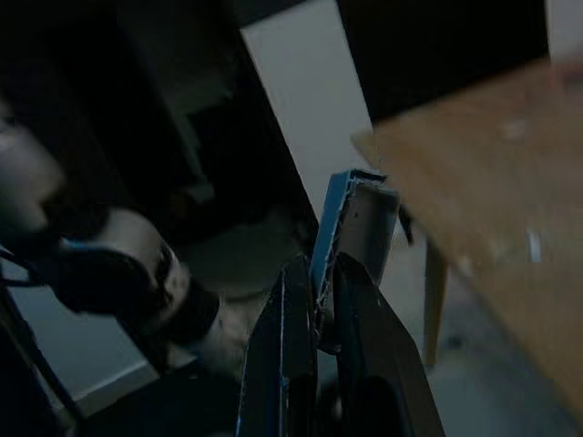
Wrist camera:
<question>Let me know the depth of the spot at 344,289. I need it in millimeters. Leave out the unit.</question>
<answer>86</answer>
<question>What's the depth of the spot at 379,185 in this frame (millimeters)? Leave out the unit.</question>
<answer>113</answer>
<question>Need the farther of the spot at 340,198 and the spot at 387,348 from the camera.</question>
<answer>spot at 340,198</answer>
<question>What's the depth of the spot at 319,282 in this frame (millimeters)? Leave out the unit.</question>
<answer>96</answer>
